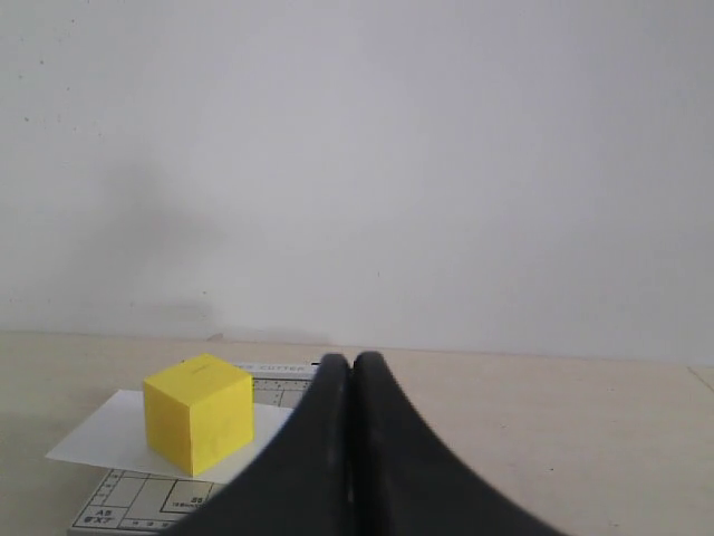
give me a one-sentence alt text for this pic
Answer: A yellow cube sits on a white sheet over a gridded cutting board on a pale table, with a dark gripper in front.
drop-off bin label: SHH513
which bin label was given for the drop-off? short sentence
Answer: The drop-off bin label is SHH513.
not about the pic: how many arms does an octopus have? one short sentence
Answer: An octopus has eight arms.
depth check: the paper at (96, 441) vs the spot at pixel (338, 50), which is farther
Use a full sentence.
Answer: Comparing how far the paper at (96, 441) and the spot at pixel (338, 50) are from the camera, the farther is the spot at pixel (338, 50).
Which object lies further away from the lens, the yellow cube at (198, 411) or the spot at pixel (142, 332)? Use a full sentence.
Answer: When the yellow cube at (198, 411) and the spot at pixel (142, 332) are compared by camera distance, the farther is the spot at pixel (142, 332).
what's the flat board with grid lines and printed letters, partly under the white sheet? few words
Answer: a paper cutter
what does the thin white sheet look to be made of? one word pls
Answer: Paper
